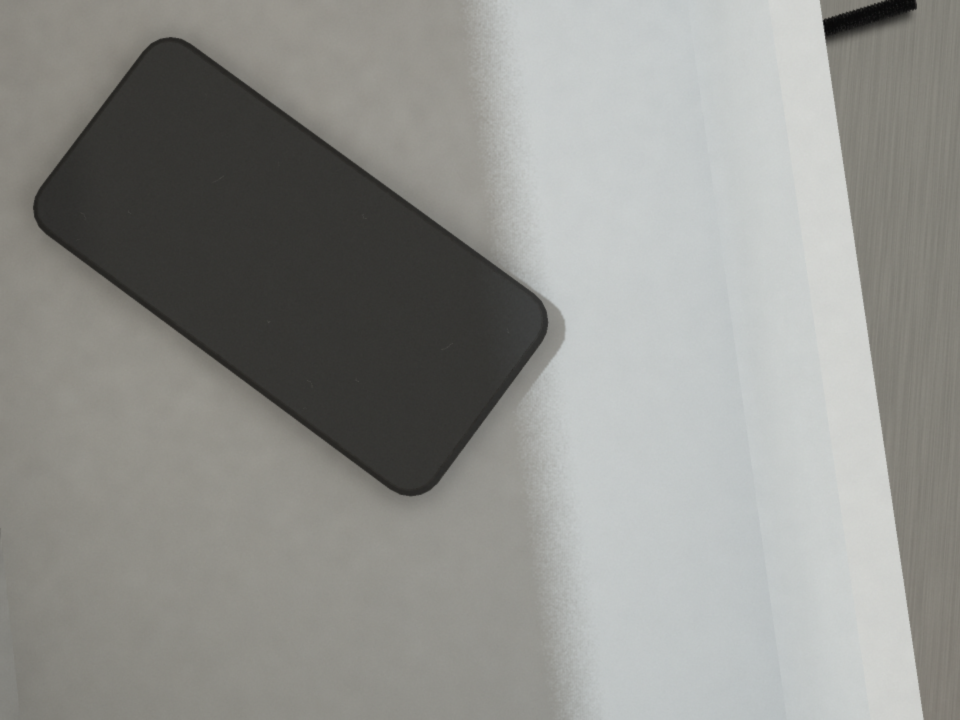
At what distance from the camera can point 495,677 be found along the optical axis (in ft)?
2.359

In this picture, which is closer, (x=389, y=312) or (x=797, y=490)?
(x=797, y=490)

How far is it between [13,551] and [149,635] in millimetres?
51

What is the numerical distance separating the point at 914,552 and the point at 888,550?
0.223 metres

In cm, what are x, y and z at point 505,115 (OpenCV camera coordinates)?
(0.8, -7.8, 73.6)

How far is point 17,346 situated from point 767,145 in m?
0.285

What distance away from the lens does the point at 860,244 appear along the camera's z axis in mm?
730

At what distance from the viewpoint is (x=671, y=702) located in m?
0.716

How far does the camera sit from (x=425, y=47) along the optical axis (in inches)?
29.09

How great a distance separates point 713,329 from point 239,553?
16.5 centimetres

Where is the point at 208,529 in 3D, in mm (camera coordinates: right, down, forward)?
(-86, 53, 727)

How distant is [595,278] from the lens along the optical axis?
28.73 inches

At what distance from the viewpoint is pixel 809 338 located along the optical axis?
1.710 feet

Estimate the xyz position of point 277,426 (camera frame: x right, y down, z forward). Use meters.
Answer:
(-0.064, 0.021, 0.729)

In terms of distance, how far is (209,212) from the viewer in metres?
0.728

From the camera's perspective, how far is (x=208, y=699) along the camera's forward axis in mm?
722

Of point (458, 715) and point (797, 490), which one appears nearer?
point (797, 490)

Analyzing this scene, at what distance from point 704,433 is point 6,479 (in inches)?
8.70

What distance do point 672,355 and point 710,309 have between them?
0.019 meters

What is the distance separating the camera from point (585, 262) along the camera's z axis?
730 millimetres
